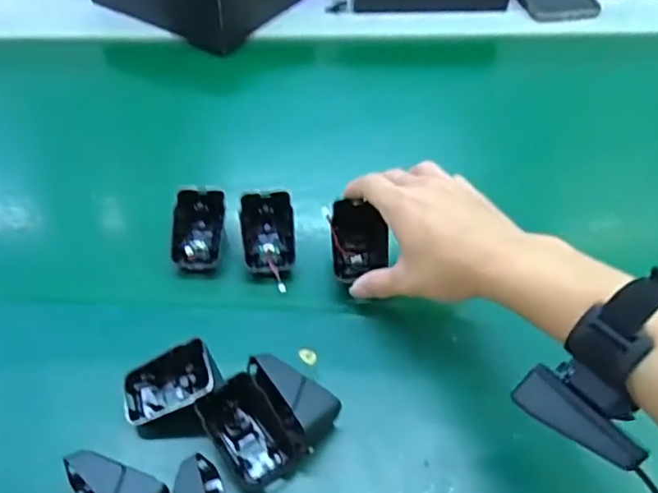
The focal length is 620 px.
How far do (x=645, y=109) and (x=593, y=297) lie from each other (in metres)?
1.069

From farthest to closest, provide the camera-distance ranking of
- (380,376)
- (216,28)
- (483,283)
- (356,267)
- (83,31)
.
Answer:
(83,31), (216,28), (356,267), (380,376), (483,283)

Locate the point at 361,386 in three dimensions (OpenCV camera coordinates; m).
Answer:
(0.022, 0.102, 0.442)

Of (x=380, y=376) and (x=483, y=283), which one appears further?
(x=380, y=376)

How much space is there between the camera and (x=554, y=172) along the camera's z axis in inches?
57.78

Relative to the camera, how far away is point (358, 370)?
0.450m

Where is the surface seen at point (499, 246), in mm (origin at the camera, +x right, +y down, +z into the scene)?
(99, 2, 379)

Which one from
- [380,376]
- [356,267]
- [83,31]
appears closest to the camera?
[380,376]

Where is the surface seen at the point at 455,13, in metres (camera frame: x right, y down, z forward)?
(0.148, -0.278, 0.802)

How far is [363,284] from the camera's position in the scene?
467 mm

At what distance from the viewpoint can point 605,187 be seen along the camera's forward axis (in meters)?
1.405

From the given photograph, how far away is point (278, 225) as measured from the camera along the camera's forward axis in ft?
1.712

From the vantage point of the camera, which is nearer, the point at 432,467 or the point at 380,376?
the point at 432,467

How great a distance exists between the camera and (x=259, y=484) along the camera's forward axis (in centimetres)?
38.8

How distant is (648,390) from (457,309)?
186 millimetres

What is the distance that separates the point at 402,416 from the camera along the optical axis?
0.426m

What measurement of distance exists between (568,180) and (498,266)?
3.816 feet

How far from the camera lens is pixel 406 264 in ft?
1.388

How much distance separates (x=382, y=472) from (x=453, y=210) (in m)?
0.175

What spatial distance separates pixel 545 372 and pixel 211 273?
0.269 m

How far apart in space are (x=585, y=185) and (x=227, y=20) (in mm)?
998

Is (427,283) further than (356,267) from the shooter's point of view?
No

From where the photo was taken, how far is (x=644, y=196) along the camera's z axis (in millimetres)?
1357
